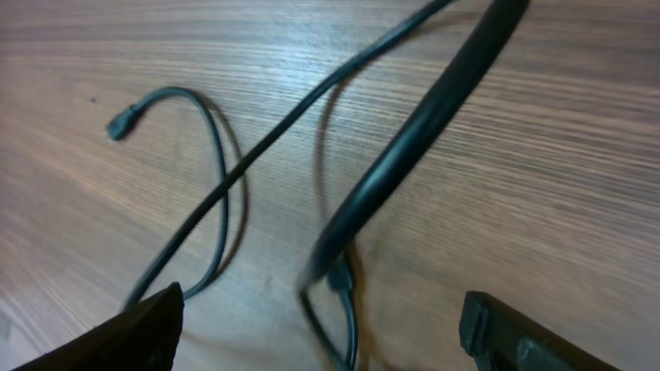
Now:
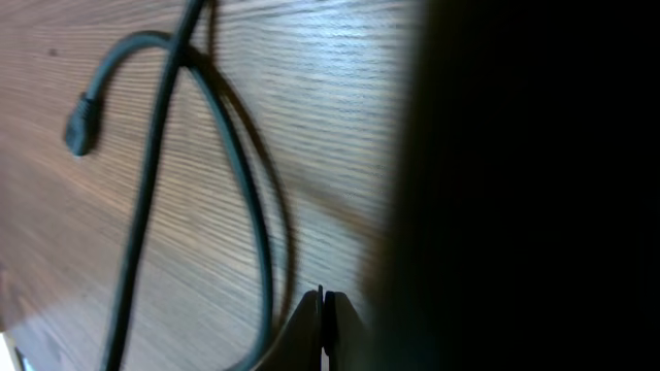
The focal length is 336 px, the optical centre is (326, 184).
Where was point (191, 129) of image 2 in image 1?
[179, 162]
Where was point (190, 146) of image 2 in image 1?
[177, 170]
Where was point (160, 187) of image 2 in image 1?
[151, 190]
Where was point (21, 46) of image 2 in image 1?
[65, 89]
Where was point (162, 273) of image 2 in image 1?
[140, 246]
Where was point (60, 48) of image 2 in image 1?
[99, 99]
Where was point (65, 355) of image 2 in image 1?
[19, 330]
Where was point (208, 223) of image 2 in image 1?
[179, 213]
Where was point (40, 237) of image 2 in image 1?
[30, 223]
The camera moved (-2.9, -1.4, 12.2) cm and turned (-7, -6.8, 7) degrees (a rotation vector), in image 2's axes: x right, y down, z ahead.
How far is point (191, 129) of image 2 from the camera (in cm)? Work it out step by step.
In image 1: (179, 162)
Lens distortion: small
With the camera's turn undone = (179, 162) rotated by (7, 6.8, -7) degrees = (219, 137)
Shift in x = 219 - 191 = 28 px
Pixels from centre = 219 - 326 = -107 px
Depth = (focal length * move right - pixels from centre * move ahead) / shift = (336 * (-2.9) - (-107) * 12.2) / 28 = (-974.4 - (-1305.4)) / 28 = 331 / 28 = 11.8 cm
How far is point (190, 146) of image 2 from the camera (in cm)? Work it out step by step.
In image 1: (177, 170)
Lens distortion: small
With the camera's turn undone = (177, 170) rotated by (7, 6.8, -7) degrees = (218, 145)
Shift in x = 218 - 190 = 28 px
Pixels from centre = 218 - 326 = -108 px
Depth = (focal length * move right - pixels from centre * move ahead) / shift = (336 * (-2.9) - (-108) * 12.2) / 28 = (-974.4 - (-1317.6)) / 28 = 343.2 / 28 = 12.3 cm
